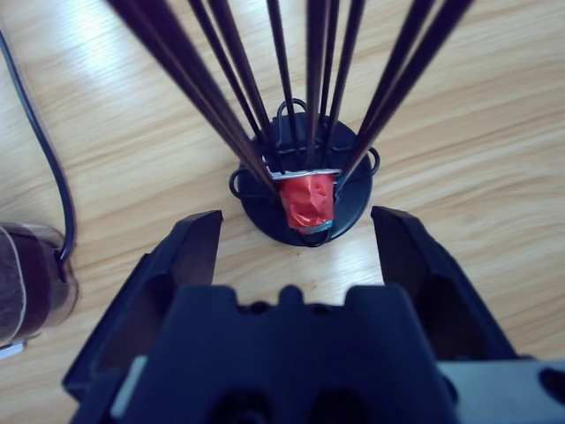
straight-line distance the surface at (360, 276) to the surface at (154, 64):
26.3cm
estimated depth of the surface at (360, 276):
21.5cm
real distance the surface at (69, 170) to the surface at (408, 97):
30.7cm
